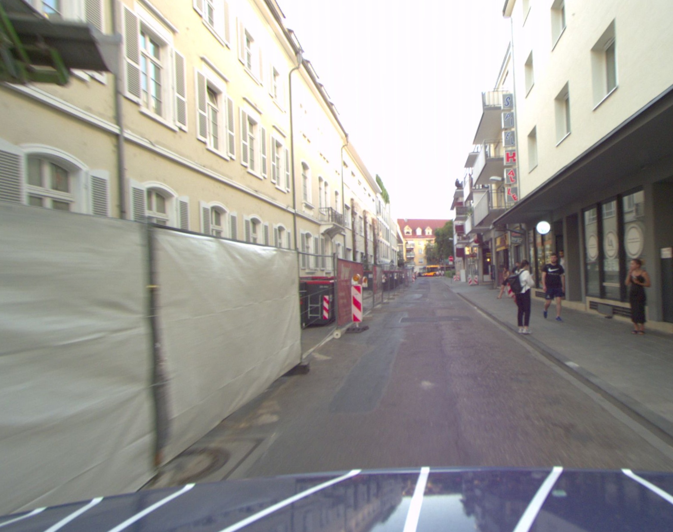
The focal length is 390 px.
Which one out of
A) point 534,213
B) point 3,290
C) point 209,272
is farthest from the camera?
point 534,213

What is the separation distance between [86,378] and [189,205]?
1069 centimetres

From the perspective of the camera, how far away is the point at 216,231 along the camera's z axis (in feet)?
47.3

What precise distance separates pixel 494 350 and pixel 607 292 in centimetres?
551

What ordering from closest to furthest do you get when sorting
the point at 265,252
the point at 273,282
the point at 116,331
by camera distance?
the point at 116,331
the point at 273,282
the point at 265,252

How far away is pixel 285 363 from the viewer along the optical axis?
572cm

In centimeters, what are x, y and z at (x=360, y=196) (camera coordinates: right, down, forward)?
(303, -773, 4427)

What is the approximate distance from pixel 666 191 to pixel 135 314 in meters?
9.04

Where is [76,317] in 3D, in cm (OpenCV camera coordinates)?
(-141, 29, 260)

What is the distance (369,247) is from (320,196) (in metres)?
21.3

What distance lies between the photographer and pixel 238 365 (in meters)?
4.27

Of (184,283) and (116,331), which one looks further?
(184,283)

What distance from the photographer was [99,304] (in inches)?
109

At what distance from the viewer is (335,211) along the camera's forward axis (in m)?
26.8

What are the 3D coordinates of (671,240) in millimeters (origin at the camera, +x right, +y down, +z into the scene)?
(6816, -533, 6712)

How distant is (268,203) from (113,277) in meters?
15.5

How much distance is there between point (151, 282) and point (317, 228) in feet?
72.8

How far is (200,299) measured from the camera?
3771 mm

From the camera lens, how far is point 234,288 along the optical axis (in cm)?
432

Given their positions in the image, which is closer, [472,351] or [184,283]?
[184,283]

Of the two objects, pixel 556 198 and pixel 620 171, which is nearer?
pixel 620 171

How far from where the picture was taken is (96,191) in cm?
951

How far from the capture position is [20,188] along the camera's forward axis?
809 centimetres
